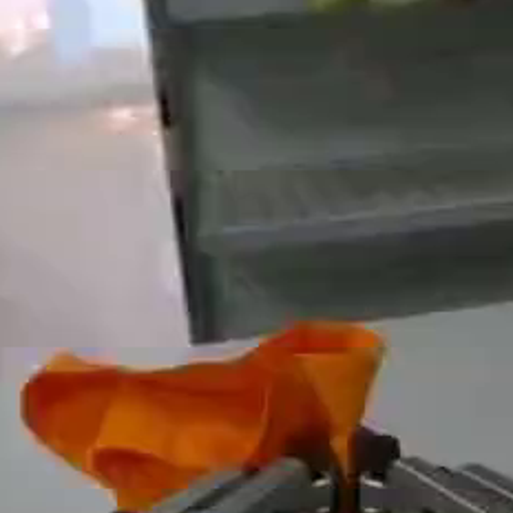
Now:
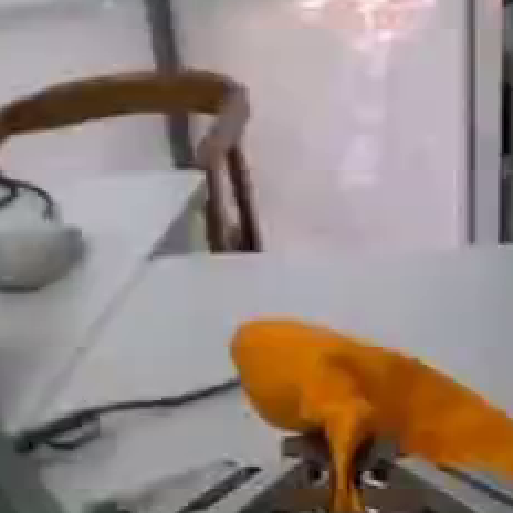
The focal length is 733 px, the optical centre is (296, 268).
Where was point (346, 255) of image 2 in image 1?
out of view
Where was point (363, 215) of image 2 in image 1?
[110, 327]
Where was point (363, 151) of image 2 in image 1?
[103, 264]
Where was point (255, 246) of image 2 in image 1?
out of view
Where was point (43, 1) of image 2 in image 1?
out of view
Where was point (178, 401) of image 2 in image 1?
out of view
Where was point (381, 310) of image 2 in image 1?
out of view
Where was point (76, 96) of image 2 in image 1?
out of view
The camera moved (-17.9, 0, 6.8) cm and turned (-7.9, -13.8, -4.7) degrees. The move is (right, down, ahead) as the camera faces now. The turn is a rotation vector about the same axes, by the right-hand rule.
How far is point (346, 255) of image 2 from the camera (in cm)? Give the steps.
Same point in image 1: out of view, so can't triangulate
Depth by eye ≈ 59.9 cm
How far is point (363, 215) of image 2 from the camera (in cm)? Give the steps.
Same point in image 1: (110, 327)
Lens distortion: small
With the camera's turn undone = (110, 327) rotated by (7.9, 13.8, 4.7) degrees = (291, 217)
Shift in x = 291 − 363 = -72 px
Pixels from centre = 291 − 296 = -5 px
Depth = (focal length × move right − pixels from centre × move ahead) ÷ shift = (733 × (-17.9) − (-5) × 6.8) ÷ (-72) = (-13120.7 − (-34)) ÷ (-72) = -13086.7 ÷ (-72) = 181.8 cm
